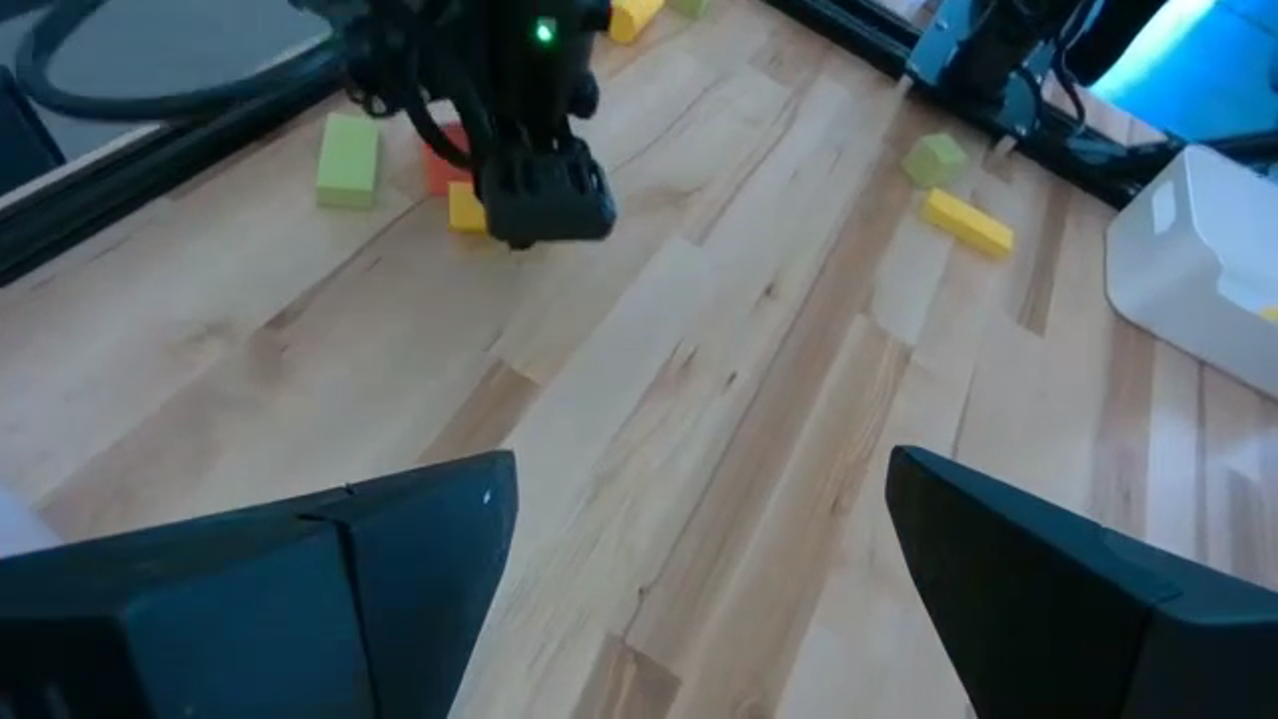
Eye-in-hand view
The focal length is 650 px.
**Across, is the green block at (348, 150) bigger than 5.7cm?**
no

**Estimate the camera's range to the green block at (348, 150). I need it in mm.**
370mm

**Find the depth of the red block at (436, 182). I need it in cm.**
38.6cm

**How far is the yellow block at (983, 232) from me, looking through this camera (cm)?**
49.5cm

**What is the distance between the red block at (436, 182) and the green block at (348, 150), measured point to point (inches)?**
2.0in

